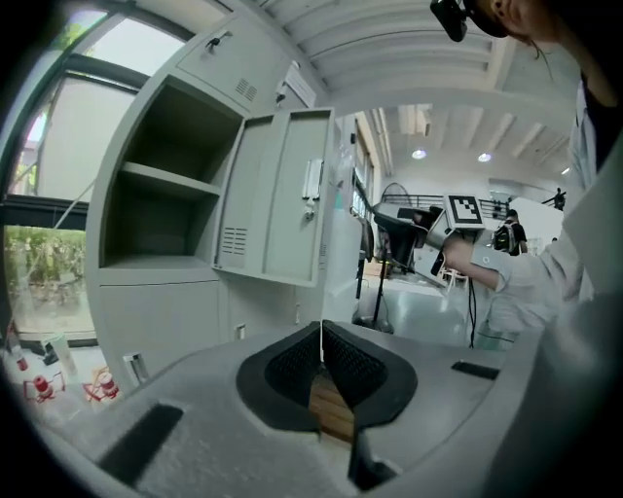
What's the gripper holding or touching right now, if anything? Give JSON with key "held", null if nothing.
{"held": null}
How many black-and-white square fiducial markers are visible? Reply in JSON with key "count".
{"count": 1}
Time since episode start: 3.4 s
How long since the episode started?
3.4 s
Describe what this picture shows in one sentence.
A wide-angle gripper view of a grey metal locker with its door open and empty shelves, with a person on the right holding a device with a square marker in a bright white room.
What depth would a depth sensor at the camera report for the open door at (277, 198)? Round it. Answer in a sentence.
In camera coordinates, the open door at (277, 198) has a depth of 0.31 m.
